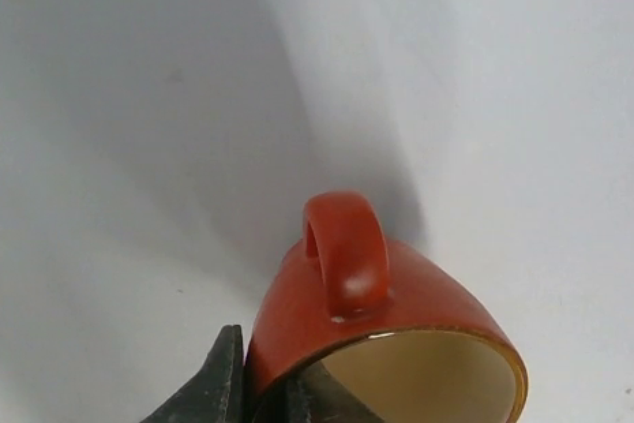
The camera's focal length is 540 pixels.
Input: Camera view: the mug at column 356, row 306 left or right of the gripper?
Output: right
